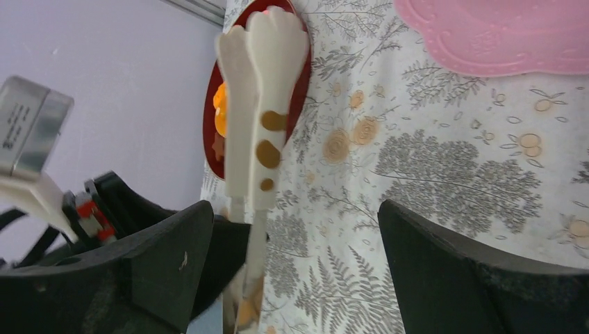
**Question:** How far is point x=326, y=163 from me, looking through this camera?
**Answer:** 34.6 centimetres

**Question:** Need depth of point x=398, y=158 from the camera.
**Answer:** 27.4 centimetres

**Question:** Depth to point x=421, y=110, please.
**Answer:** 26.2 centimetres

